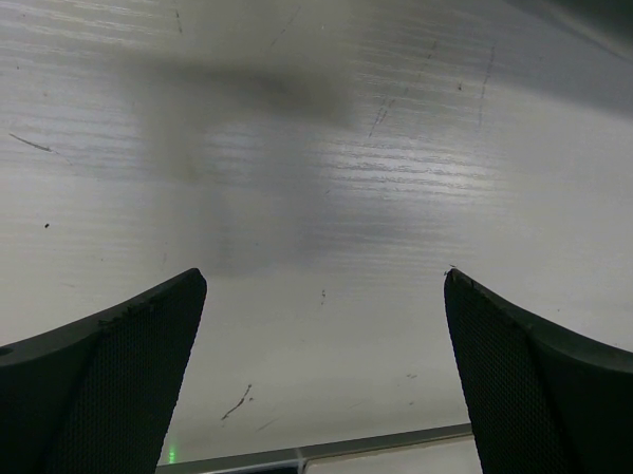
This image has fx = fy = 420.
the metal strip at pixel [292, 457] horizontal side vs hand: Left.
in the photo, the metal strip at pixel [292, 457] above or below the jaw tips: Below.
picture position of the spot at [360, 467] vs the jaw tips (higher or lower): Lower.
